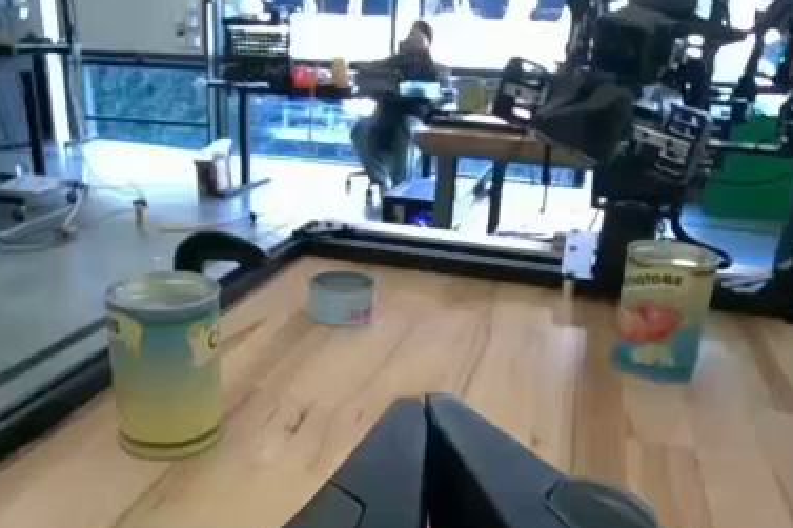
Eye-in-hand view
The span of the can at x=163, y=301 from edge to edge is 63 millimetres.
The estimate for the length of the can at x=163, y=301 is 113 millimetres.
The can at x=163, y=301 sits 396 millimetres from the camera.
